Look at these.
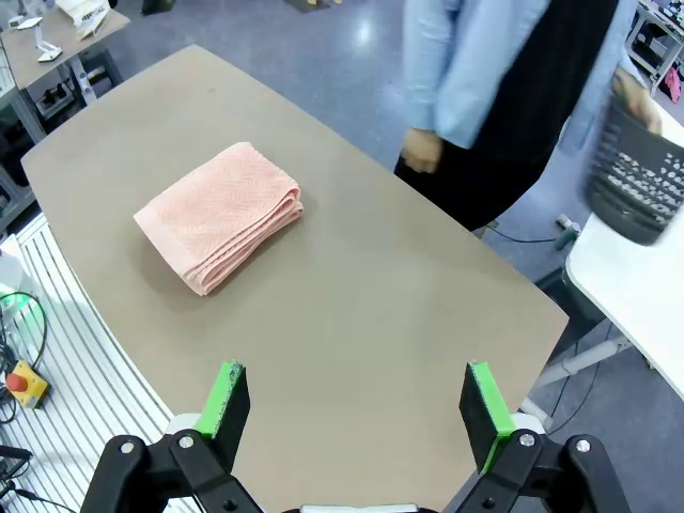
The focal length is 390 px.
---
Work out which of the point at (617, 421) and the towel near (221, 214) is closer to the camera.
towel near (221, 214)
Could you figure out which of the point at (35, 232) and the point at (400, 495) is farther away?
point at (35, 232)
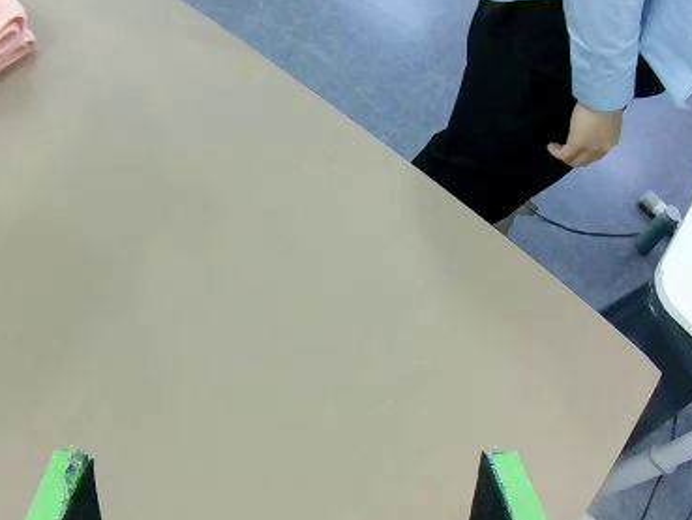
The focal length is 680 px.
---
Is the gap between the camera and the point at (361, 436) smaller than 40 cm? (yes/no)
No.
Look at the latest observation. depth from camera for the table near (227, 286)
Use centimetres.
64.3
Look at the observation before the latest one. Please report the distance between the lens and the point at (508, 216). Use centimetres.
183.2
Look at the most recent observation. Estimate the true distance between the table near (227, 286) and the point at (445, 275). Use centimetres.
22.1
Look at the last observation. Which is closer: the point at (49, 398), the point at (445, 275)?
point at (49, 398)
